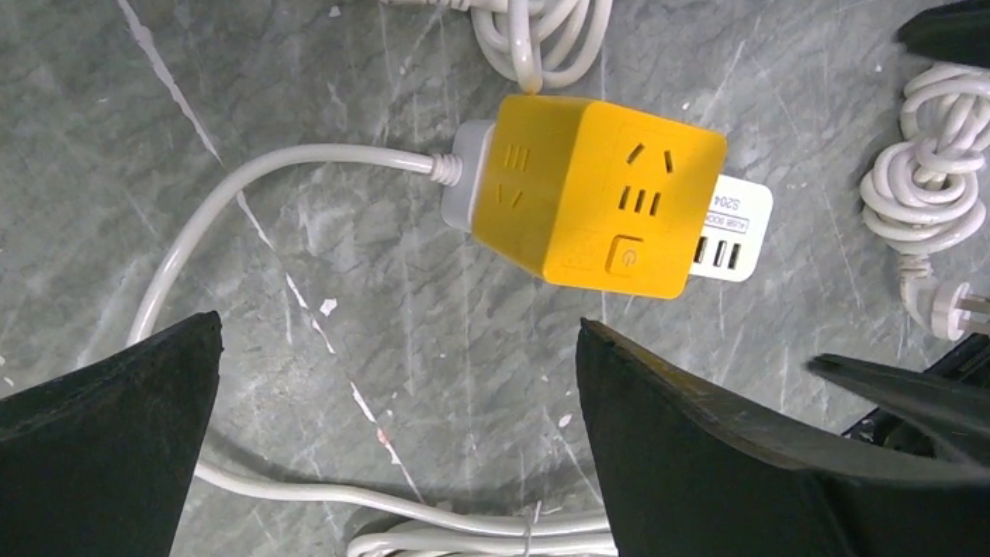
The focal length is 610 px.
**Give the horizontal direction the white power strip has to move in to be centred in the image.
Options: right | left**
left

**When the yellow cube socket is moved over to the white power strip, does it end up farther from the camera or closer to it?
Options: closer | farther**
farther

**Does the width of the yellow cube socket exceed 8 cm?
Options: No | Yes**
No

